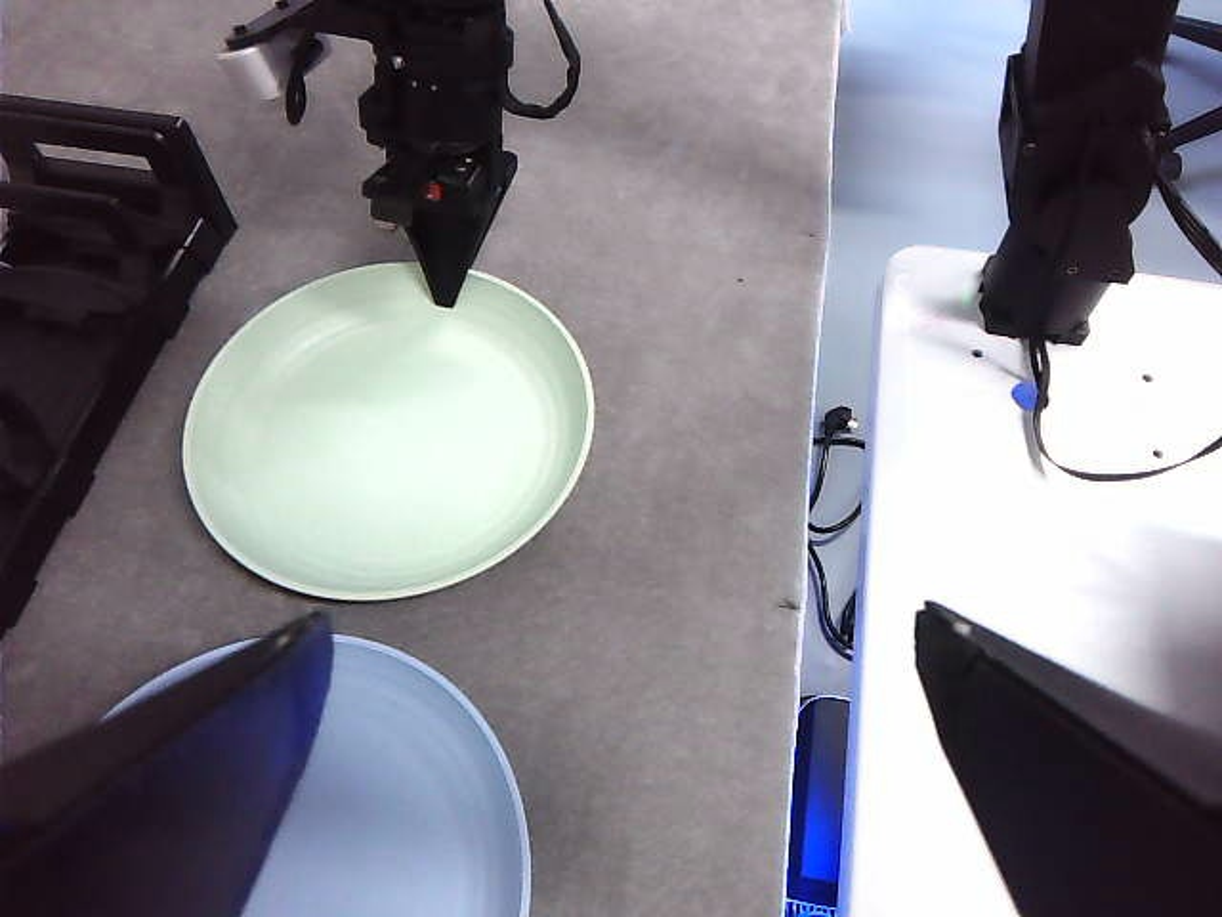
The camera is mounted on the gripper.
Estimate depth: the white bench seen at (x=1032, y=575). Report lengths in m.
0.422
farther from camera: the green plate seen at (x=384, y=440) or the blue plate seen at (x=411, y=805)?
green plate
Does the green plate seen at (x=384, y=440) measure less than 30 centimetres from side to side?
Yes.
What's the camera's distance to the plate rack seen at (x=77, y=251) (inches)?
19.0
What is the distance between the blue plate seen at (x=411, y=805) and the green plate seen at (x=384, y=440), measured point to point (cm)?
18.2
